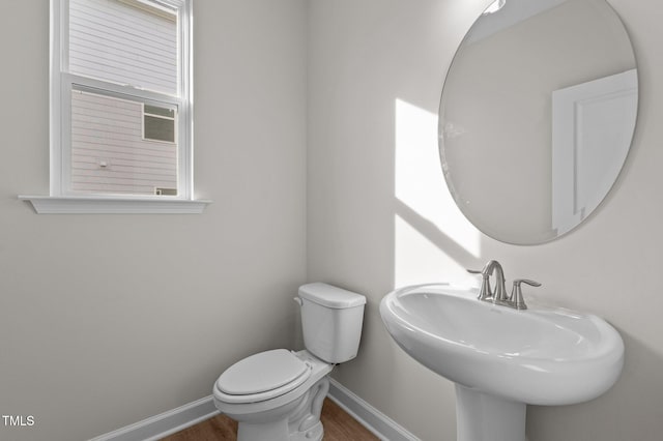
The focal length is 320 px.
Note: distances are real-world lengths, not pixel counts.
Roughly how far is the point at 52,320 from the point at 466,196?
6.02 ft

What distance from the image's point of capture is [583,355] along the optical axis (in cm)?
72

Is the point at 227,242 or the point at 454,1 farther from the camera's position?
the point at 227,242

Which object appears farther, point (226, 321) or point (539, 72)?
point (226, 321)

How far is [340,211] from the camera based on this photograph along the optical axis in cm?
189

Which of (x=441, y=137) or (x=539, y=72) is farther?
(x=441, y=137)

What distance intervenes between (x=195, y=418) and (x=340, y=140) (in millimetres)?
1745

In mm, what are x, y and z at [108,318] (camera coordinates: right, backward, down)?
(-1053, -1517, 462)

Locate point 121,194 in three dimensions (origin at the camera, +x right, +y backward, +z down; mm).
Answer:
(-1035, -1586, -130)

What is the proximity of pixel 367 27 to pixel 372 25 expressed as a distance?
1.5 inches

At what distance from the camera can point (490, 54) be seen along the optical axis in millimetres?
1204

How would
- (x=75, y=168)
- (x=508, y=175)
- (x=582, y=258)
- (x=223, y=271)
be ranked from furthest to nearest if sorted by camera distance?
(x=223, y=271)
(x=75, y=168)
(x=508, y=175)
(x=582, y=258)

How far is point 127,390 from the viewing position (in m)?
1.58

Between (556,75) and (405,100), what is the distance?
605mm

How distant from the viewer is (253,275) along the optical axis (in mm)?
1959

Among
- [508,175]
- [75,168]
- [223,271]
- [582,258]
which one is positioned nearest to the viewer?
[582,258]

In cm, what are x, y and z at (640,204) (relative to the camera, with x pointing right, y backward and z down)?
(85, -88, -4)

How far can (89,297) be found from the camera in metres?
1.47

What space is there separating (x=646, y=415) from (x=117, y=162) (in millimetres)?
2196

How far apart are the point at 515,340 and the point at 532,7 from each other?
43.5 inches

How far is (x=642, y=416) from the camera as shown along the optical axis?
89 centimetres

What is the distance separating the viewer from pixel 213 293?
181 centimetres

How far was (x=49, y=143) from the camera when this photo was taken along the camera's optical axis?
1.38 metres
